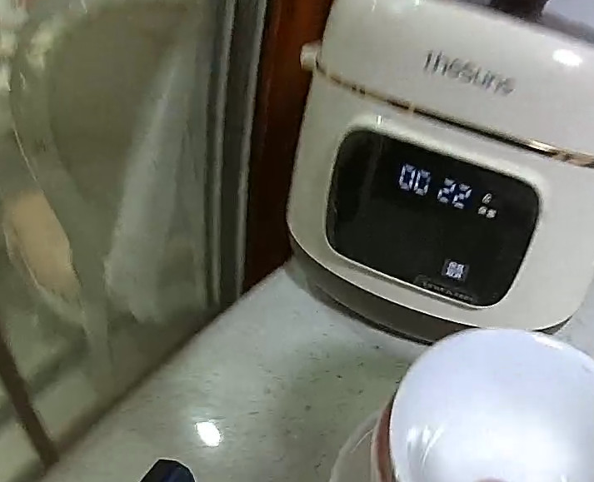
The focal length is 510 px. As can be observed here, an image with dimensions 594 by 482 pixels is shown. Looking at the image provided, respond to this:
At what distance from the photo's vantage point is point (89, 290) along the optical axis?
54.2 cm

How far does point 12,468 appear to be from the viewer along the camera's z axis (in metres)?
0.430

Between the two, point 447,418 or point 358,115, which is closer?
point 447,418

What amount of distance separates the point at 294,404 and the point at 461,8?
22.9 cm

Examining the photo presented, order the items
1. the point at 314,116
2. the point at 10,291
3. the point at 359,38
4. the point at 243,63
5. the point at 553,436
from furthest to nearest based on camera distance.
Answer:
the point at 243,63 > the point at 10,291 > the point at 314,116 > the point at 359,38 > the point at 553,436

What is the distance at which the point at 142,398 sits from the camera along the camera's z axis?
267 mm

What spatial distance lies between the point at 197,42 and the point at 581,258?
0.429 metres

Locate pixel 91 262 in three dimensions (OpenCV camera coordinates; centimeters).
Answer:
(-22.5, 1.7, 53.0)

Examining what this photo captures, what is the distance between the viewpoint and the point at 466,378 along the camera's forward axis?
17.4 centimetres

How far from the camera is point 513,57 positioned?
230 mm

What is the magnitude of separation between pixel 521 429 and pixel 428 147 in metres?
0.151

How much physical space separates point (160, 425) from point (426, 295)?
0.171 meters

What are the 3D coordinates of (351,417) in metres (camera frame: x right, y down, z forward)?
(0.028, 0.096, 0.268)

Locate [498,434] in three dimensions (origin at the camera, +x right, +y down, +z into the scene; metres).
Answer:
(0.073, 0.072, 0.170)

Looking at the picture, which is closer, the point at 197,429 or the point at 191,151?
the point at 197,429

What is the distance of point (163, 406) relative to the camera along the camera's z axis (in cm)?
26.5

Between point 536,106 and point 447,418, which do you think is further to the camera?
point 536,106

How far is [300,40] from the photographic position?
20.03 inches

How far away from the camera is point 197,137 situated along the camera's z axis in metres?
0.584

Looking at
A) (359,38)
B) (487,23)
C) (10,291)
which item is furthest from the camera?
(10,291)

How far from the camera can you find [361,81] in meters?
0.278

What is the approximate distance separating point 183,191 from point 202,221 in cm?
5.7

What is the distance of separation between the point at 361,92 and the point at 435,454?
198 mm
